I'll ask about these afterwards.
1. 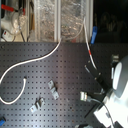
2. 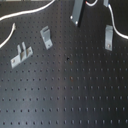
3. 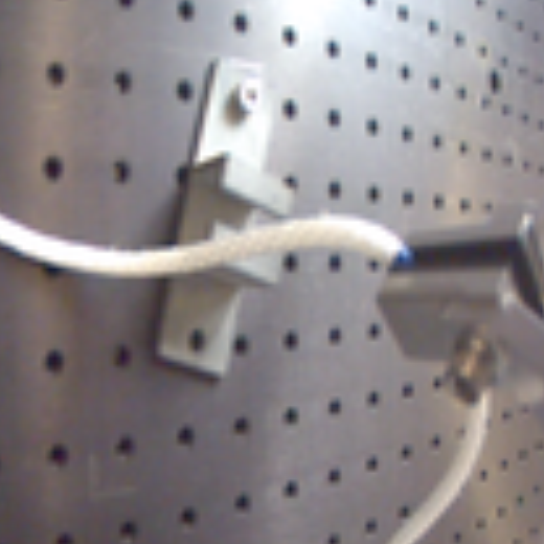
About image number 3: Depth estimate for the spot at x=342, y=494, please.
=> That's 248 millimetres.
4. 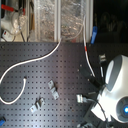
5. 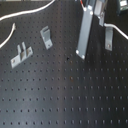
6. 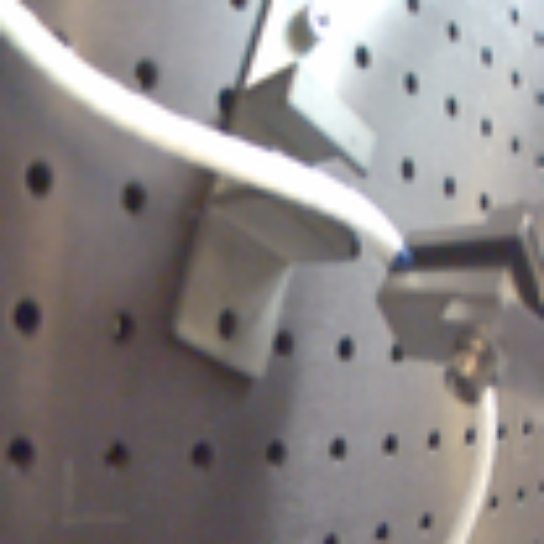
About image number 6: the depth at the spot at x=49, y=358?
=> Approximately 123 millimetres.
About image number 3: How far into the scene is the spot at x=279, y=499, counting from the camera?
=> I'd say 228 millimetres.
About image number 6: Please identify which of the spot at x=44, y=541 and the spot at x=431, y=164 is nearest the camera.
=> The nearer one is the spot at x=44, y=541.
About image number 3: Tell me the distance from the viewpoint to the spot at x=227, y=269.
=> I'd say 188 millimetres.
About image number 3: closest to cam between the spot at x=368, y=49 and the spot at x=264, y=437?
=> The closer one is the spot at x=264, y=437.
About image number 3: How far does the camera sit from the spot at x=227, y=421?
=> That's 213 millimetres.
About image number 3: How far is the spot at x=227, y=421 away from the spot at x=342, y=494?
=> That's roughly 70 millimetres.
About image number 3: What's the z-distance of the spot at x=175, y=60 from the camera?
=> That's 201 millimetres.
